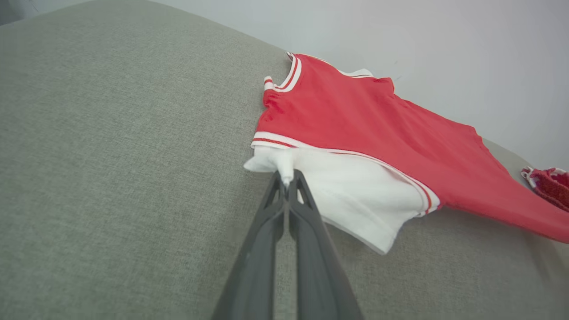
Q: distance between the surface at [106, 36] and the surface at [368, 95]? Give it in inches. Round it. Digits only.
13

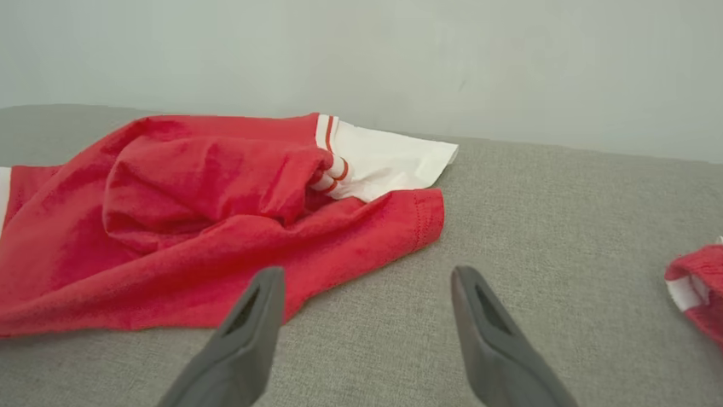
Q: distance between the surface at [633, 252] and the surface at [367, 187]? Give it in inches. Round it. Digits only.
7

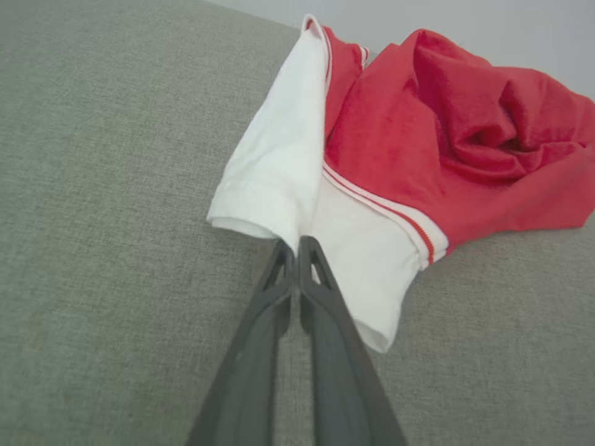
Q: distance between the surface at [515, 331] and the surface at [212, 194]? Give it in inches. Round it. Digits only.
7

